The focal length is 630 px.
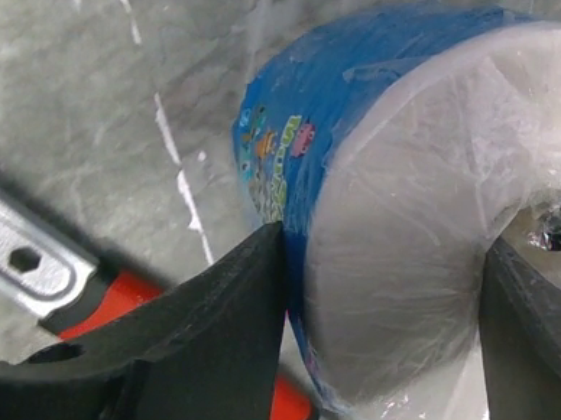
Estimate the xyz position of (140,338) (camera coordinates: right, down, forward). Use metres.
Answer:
(-0.017, 0.017, 0.088)

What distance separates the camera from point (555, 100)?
12.4 cm

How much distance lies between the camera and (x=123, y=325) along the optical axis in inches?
3.71

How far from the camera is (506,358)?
3.78 inches

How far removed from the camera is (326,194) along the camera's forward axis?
0.122 metres

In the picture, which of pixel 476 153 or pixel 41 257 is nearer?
pixel 476 153

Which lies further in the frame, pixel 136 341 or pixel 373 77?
pixel 373 77

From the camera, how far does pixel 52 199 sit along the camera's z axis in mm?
219

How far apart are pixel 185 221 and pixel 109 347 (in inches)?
5.82

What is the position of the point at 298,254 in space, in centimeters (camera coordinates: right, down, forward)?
(0.4, 0.9, 13.0)

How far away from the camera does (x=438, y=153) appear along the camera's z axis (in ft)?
0.403

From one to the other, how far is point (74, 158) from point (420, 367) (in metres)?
0.133

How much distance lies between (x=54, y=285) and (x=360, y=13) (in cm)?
13.0

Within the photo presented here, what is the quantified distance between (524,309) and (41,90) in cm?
16.6

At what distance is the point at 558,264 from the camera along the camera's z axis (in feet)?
0.451

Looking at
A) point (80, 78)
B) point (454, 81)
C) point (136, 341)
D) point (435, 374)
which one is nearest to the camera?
point (136, 341)

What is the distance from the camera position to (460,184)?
0.412 feet

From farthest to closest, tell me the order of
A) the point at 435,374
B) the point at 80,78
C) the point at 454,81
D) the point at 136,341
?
the point at 80,78, the point at 435,374, the point at 454,81, the point at 136,341

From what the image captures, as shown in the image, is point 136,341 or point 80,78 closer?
point 136,341

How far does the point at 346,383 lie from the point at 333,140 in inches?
2.05

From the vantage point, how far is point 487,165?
125 mm

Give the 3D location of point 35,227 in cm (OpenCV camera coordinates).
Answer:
(-7.3, 0.5, 21.1)

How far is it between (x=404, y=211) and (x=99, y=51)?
0.123 meters
